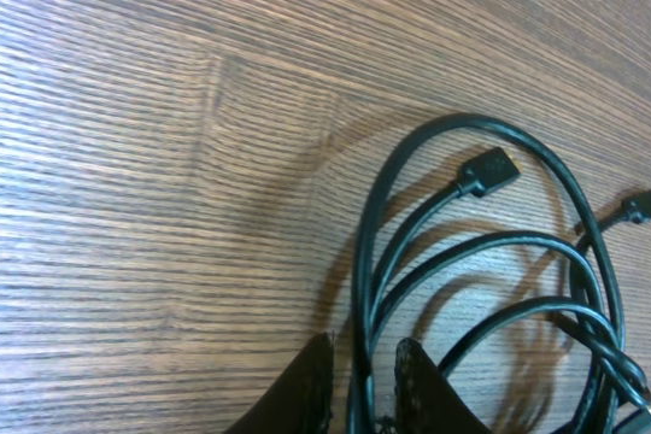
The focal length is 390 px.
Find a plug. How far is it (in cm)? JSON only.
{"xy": [487, 172], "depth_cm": 15.1}
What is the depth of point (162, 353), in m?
0.11
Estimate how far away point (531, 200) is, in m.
0.17
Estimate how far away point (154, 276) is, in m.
0.11
